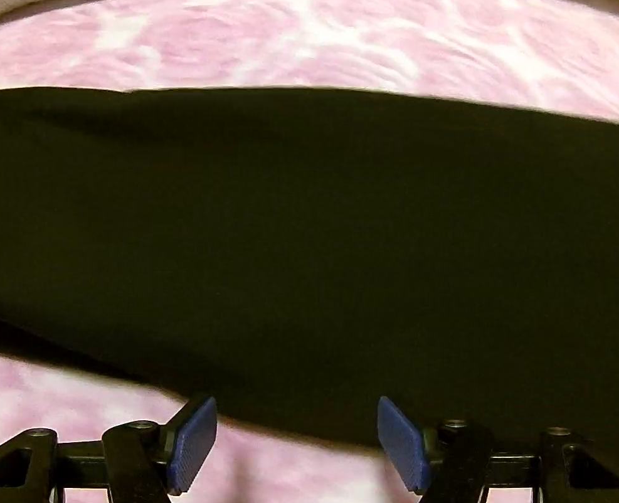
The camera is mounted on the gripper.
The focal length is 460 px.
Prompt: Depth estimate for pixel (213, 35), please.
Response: 371 mm, roughly.

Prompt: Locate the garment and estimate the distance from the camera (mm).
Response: (325, 258), 237 mm

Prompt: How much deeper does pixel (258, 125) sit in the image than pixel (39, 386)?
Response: Roughly 70 mm.

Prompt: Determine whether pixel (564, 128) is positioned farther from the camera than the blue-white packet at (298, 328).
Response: I can't spot any blue-white packet.

